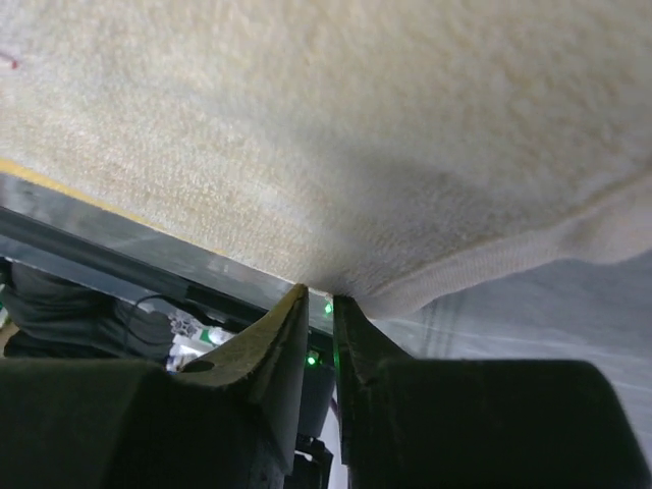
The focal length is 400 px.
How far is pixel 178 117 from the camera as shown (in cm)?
7.7

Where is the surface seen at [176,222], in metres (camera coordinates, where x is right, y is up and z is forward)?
(-0.050, 0.006, 0.127)

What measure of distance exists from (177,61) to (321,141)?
0.086 feet

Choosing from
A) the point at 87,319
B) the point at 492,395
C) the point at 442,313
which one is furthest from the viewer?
the point at 87,319

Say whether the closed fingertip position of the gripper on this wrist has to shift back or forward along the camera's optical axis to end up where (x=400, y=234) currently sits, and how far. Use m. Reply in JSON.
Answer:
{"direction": "back", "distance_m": 0.057}

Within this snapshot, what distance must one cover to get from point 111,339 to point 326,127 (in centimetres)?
107.3

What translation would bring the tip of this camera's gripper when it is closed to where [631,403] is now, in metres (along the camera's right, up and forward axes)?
(0.138, -0.053, 0.027)

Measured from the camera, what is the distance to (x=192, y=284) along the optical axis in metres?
0.264

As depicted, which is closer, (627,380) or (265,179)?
(265,179)

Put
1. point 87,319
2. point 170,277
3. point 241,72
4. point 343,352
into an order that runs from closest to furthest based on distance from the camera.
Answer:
point 241,72, point 343,352, point 170,277, point 87,319

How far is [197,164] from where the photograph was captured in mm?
92

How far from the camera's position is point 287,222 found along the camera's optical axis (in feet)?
0.347

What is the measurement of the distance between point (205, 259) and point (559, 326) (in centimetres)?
14.6

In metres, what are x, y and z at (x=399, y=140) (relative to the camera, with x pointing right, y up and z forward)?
(0.011, 0.016, 0.064)

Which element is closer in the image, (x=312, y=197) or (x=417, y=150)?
(x=417, y=150)

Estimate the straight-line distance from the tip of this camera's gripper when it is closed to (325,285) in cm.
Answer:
0.9

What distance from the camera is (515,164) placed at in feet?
0.200

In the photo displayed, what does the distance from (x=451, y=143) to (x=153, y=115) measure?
58 millimetres

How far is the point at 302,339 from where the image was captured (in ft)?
0.417

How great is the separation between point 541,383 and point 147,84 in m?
0.074

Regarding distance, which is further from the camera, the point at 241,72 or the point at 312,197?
the point at 312,197

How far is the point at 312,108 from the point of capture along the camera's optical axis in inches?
2.50

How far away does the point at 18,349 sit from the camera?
93.1 cm

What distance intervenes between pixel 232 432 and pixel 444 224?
0.055 metres

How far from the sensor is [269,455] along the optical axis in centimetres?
7.3

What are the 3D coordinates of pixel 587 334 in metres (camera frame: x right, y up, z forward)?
(0.072, -0.026, 0.113)

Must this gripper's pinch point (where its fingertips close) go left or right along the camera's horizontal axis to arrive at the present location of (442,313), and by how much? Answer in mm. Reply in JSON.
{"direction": "right", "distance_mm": 43}
